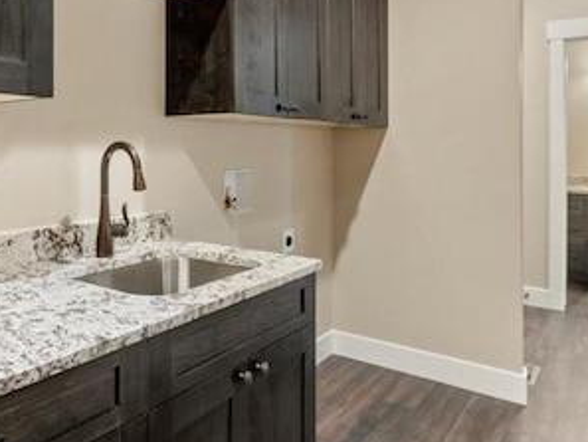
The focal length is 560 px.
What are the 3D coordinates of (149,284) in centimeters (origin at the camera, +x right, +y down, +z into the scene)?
(-49, 21, 186)

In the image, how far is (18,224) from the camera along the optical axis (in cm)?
155

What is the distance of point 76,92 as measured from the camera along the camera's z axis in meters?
1.69

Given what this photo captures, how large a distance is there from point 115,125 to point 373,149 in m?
1.79

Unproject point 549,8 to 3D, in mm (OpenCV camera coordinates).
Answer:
(1908, -1653, 4659)

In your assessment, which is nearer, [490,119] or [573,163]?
[490,119]

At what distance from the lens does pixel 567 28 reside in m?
4.56

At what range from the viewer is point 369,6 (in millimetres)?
2907

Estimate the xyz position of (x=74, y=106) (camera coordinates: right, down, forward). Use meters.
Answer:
(-0.71, -0.37, 1.69)

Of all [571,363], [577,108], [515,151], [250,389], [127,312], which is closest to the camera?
[127,312]

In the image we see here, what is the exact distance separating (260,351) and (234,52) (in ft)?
3.17

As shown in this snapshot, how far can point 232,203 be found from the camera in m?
2.52

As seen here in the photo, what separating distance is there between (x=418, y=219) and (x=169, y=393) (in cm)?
225

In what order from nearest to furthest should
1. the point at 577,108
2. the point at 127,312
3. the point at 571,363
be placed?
the point at 127,312
the point at 571,363
the point at 577,108

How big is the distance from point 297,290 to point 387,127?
1737 millimetres

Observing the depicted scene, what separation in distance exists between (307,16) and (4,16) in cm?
144

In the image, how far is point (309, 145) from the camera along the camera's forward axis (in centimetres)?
316

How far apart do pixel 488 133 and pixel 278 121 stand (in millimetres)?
1128

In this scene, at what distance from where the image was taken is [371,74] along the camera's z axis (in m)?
2.98

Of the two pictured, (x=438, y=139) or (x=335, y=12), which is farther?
(x=438, y=139)

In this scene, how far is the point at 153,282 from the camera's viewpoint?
1869mm

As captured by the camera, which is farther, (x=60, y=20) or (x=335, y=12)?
(x=335, y=12)

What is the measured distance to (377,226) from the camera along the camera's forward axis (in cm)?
336
